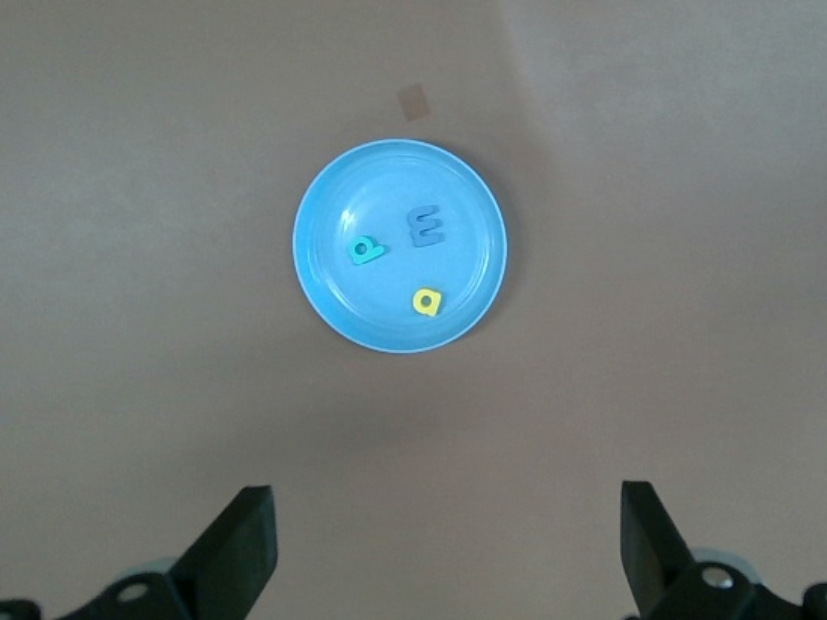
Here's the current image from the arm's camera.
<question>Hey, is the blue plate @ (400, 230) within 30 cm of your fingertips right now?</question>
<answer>No</answer>
